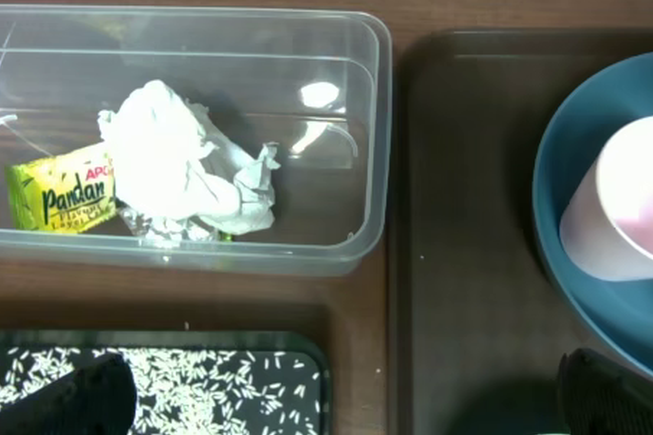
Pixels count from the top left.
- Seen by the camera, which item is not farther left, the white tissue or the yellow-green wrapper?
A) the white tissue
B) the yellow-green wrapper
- A
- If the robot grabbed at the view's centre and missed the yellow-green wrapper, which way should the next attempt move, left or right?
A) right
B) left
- B
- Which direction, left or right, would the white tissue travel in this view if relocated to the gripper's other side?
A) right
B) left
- A
